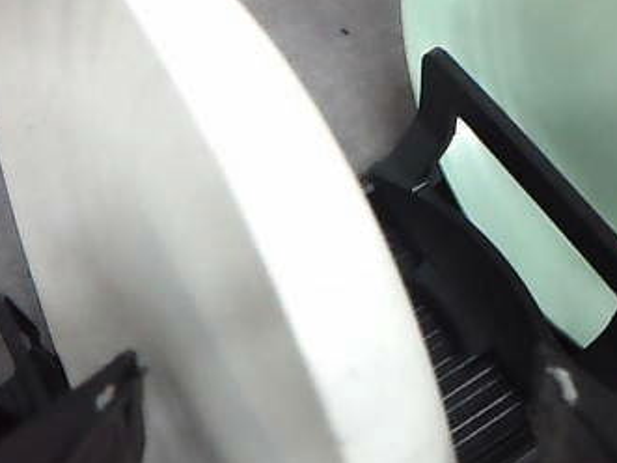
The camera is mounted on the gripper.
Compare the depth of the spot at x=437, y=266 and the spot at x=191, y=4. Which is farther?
the spot at x=437, y=266
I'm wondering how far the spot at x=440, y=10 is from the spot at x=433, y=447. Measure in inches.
8.5 inches
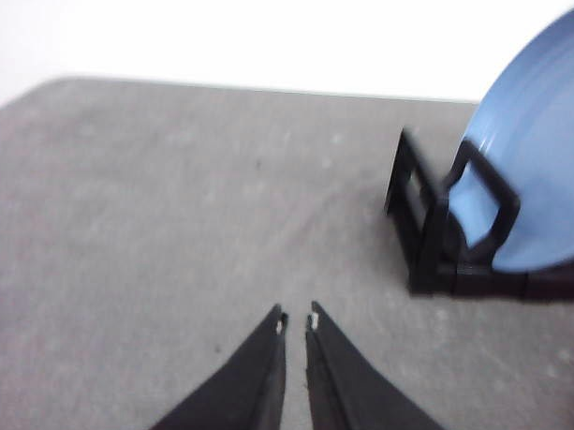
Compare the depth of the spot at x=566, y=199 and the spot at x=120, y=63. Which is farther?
the spot at x=120, y=63
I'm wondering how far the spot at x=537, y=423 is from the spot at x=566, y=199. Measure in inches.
6.0 inches
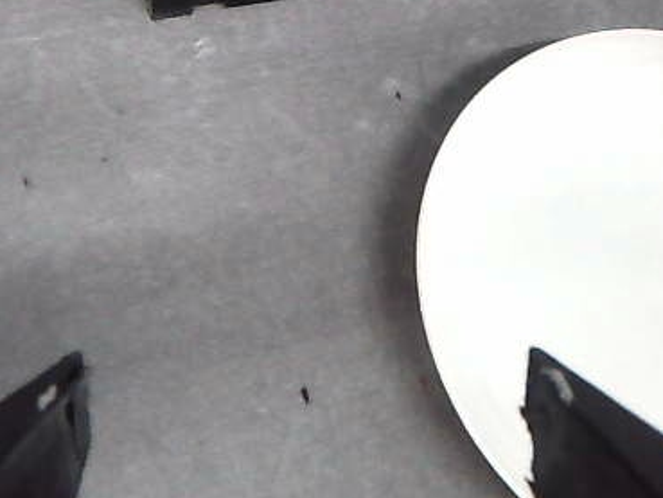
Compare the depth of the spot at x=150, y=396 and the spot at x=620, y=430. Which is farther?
the spot at x=150, y=396
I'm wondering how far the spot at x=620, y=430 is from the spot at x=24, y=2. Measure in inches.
11.2 inches
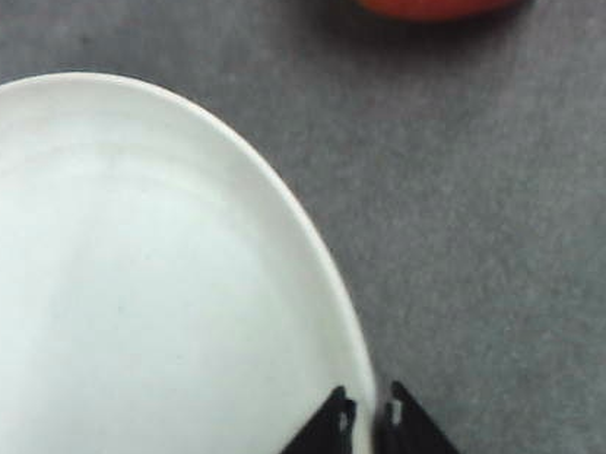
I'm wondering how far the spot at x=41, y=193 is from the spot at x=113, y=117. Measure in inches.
1.3 inches
